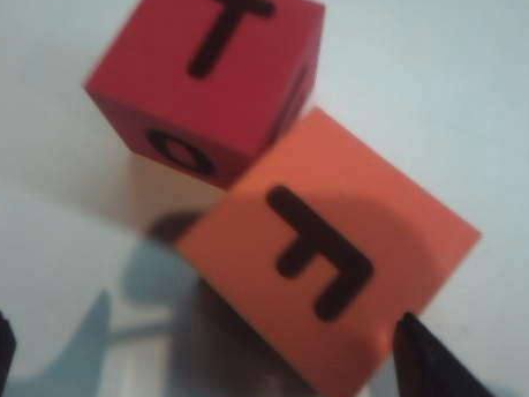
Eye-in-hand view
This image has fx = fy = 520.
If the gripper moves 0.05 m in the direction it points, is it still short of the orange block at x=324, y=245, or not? no
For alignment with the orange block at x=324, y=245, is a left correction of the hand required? no
